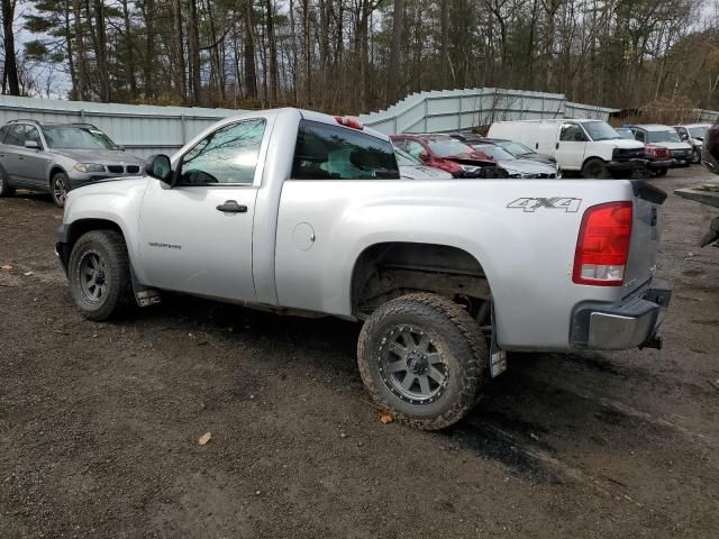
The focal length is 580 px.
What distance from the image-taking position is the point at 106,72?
24.1 meters

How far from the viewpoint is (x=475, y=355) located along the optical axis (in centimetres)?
316

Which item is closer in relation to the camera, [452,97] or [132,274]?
[132,274]

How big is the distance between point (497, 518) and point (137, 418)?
2128 millimetres

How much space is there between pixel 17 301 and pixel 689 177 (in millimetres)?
21178

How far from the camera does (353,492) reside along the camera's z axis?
2.81m

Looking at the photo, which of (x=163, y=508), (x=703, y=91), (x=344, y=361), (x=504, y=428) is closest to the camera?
(x=163, y=508)

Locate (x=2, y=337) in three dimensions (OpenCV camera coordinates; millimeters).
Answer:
(-2840, 541, 4602)

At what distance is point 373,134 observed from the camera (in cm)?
493

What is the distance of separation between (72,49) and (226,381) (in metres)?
31.9

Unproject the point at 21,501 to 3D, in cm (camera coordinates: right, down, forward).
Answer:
(-155, 106, 265)

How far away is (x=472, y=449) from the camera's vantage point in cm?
322

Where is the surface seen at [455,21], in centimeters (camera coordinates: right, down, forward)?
(629, -1622, 3784)

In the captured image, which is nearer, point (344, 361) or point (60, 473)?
point (60, 473)

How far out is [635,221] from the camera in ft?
9.46

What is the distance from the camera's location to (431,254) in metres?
3.55

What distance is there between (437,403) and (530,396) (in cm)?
96

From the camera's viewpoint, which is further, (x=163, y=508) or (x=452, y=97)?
(x=452, y=97)

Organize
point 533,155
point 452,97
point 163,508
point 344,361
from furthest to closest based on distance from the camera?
point 452,97 > point 533,155 > point 344,361 > point 163,508

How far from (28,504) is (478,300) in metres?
2.59

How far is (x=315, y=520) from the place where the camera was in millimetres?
2600

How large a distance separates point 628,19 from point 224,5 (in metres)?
33.9

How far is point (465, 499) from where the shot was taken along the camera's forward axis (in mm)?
2775
